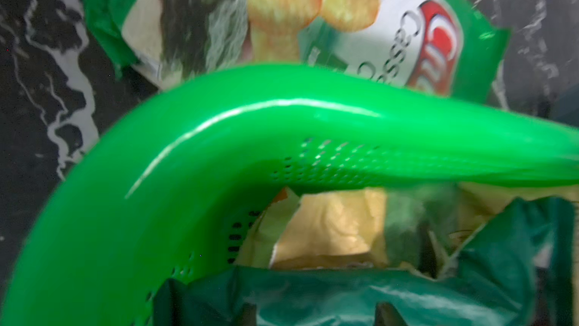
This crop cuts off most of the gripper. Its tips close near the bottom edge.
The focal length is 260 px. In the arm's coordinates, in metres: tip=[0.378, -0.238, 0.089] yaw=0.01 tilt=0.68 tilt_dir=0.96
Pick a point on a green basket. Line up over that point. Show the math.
Green basket: at (172, 152)
Going straight down, the gripper lands at: (314, 311)
Offset right in the picture ≈ -0.048 m
Offset up in the picture ≈ 0.052 m
Picture right, in the arm's axes = (cos(yaw), sin(yaw)) = (cos(0.01), sin(0.01)) = (1.000, 0.010)
Picture up, in the arm's axes = (-sin(yaw), cos(yaw)) = (-0.010, 1.000)
Move = offset right * picture right + offset up * picture up = -0.048 * (1.000, 0.010) + 0.052 * (-0.010, 1.000) = (-0.049, 0.052) m
Goal = tip + move = (0.378, -0.238) + (-0.049, 0.052) = (0.329, -0.186) m
Distance to move = sqrt((-0.049)^2 + 0.052^2) = 0.071 m
Already lined up (within 0.02 m)? 0.071 >= 0.02, so no
